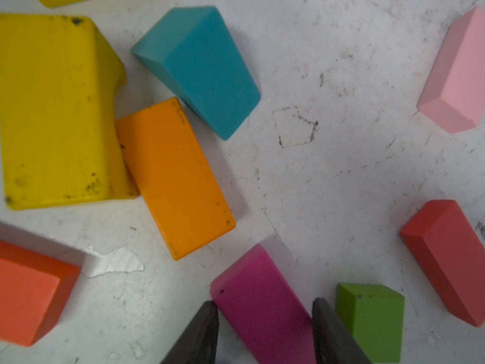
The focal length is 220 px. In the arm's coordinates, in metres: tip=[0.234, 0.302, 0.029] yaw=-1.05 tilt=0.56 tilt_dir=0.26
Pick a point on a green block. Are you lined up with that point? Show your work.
Green block: pixel (368, 306)
Going straight down, the gripper lands at: (256, 296)
Offset right in the picture ≈ 0.051 m
Offset up in the picture ≈ -0.002 m
Picture right, in the arm's axes = (cos(yaw), sin(yaw)) = (cos(-1.05), sin(-1.05)) = (0.498, -0.867)
Picture up, in the arm's axes = (-sin(yaw), cos(yaw)) = (0.867, 0.498)
Move = offset right × picture right + offset up × picture up = 0.051 × (0.498, -0.867) + (-0.002) × (0.867, 0.498) = (0.024, -0.045) m
Target = tip + move = (0.234, 0.302) + (0.024, -0.045) = (0.258, 0.257) m
Length of the move = √(0.024² + (-0.045)²) = 0.051 m
Lined up (within 0.02 m)? 0.051 ≥ 0.02, so no
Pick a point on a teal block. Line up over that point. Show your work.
Teal block: pixel (186, 50)
Going straight down, the gripper lands at: (256, 296)
Offset right in the picture ≈ -0.030 m
Offset up in the picture ≈ 0.096 m
Picture right, in the arm's axes = (cos(yaw), sin(yaw)) = (cos(-1.05), sin(-1.05)) = (0.498, -0.867)
Picture up, in the arm's axes = (-sin(yaw), cos(yaw)) = (0.867, 0.498)
Move = offset right × picture right + offset up × picture up = -0.030 × (0.498, -0.867) + 0.096 × (0.867, 0.498) = (0.068, 0.074) m
Target = tip + move = (0.234, 0.302) + (0.068, 0.074) = (0.302, 0.376) m
Length of the move = √(0.068² + 0.074²) = 0.100 m
Already lined up (within 0.02 m)? 0.100 ≥ 0.02, so no
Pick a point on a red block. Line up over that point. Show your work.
Red block: pixel (439, 236)
Going straight down, the gripper lands at: (256, 296)
Offset right in the picture ≈ 0.095 m
Offset up in the picture ≈ 0.027 m
Picture right, in the arm's axes = (cos(yaw), sin(yaw)) = (cos(-1.05), sin(-1.05)) = (0.498, -0.867)
Picture up, in the arm's axes = (-sin(yaw), cos(yaw)) = (0.867, 0.498)
Move = offset right × picture right + offset up × picture up = 0.095 × (0.498, -0.867) + 0.027 × (0.867, 0.498) = (0.071, -0.069) m
Target = tip + move = (0.234, 0.302) + (0.071, -0.069) = (0.305, 0.233) m
Length of the move = √(0.071² + (-0.069)²) = 0.099 m
Already lined up (within 0.02 m)? 0.099 ≥ 0.02, so no
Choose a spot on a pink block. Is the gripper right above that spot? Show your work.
Pink block: pixel (467, 66)
Going straight down, the gripper lands at: (256, 296)
Offset right in the picture ≈ 0.115 m
Offset up in the picture ≈ 0.114 m
Picture right, in the arm's axes = (cos(yaw), sin(yaw)) = (cos(-1.05), sin(-1.05)) = (0.498, -0.867)
Picture up, in the arm's axes = (-sin(yaw), cos(yaw)) = (0.867, 0.498)
Move = offset right × picture right + offset up × picture up = 0.115 × (0.498, -0.867) + 0.114 × (0.867, 0.498) = (0.156, -0.043) m
Target = tip + move = (0.234, 0.302) + (0.156, -0.043) = (0.390, 0.259) m
Length of the move = √(0.156² + (-0.043)²) = 0.162 m
Lined up (within 0.02 m)? 0.162 ≥ 0.02, so no
